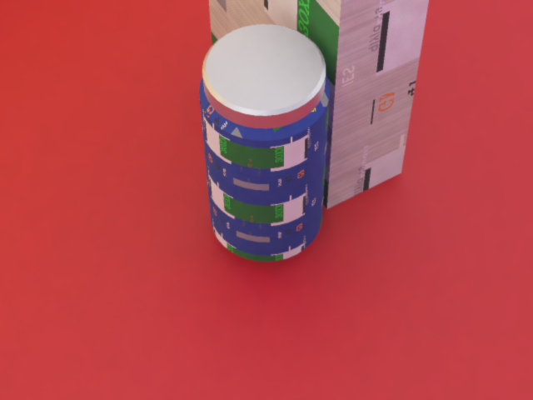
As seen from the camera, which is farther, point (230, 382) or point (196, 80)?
point (196, 80)

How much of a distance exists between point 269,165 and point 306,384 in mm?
140

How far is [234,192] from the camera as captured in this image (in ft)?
2.064

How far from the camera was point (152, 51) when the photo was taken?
0.803 metres

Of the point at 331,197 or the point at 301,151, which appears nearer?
the point at 301,151

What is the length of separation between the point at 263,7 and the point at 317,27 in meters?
0.073

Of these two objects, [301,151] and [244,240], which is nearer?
[301,151]

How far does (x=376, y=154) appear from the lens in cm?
69.5

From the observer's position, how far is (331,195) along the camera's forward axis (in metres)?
0.703

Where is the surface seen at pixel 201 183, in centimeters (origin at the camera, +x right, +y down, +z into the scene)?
(-4.6, -1.1, 72.9)

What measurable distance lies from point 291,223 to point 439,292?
0.355 feet

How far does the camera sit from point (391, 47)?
0.614 meters

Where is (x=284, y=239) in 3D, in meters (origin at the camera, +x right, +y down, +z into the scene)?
(0.011, 0.025, 0.666)

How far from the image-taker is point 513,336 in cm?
65.7

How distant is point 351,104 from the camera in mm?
636

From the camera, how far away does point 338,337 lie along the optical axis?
0.658 meters

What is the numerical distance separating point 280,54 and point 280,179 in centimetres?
7.3
